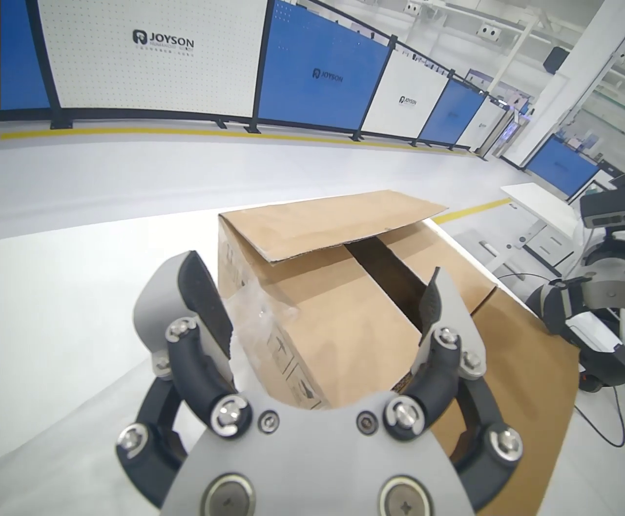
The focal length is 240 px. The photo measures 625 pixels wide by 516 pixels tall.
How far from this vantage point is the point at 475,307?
265 millimetres

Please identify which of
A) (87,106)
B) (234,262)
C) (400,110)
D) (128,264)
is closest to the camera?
(234,262)

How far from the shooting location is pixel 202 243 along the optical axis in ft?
1.374

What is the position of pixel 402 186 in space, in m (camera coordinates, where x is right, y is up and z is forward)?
(0.929, 0.791, 2.566)

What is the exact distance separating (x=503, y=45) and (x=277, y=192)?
701.8 cm

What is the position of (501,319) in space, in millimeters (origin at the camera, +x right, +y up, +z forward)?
(214, -71, 263)

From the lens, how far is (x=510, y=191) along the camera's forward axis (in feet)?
4.407

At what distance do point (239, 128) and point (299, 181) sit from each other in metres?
0.974

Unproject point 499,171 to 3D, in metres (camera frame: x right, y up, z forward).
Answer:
(3.871, 1.851, 4.790)

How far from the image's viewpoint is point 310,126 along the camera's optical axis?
2.655 meters

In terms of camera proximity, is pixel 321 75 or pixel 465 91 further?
pixel 465 91

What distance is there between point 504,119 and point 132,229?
23.518ft

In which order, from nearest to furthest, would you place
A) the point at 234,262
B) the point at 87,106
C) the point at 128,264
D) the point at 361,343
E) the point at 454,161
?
the point at 361,343
the point at 234,262
the point at 128,264
the point at 87,106
the point at 454,161

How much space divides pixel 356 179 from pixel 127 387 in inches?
92.06

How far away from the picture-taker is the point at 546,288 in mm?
275

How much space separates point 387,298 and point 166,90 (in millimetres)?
2388

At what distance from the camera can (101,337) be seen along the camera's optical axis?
275mm

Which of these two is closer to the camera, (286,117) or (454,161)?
(286,117)

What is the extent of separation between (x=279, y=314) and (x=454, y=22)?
790.5 centimetres

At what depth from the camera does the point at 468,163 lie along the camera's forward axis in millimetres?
4313

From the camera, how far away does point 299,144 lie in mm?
2481

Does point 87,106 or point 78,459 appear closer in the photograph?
point 78,459

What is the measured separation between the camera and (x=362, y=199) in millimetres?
343
